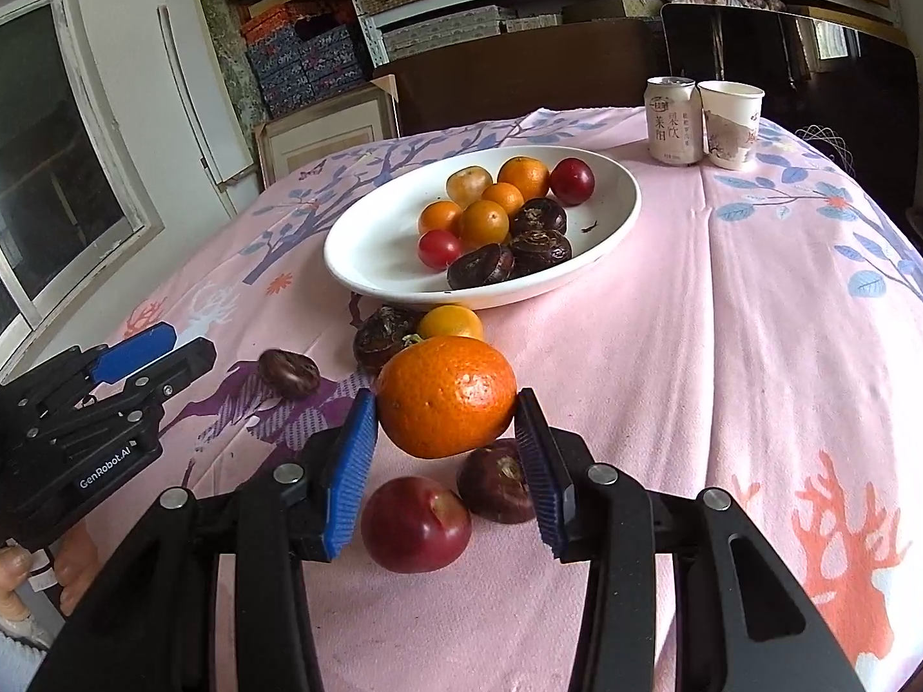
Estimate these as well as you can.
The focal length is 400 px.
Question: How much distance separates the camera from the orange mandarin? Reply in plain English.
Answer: The z-distance from the camera to the orange mandarin is 0.108 metres.

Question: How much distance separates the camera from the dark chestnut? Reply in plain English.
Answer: The z-distance from the camera to the dark chestnut is 0.140 metres.

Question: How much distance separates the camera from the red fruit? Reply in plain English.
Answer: The z-distance from the camera to the red fruit is 0.118 metres.

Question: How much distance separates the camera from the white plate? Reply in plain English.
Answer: The z-distance from the camera to the white plate is 0.351 metres.

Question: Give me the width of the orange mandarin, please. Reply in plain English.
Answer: The orange mandarin is roughly 0.042 metres across.

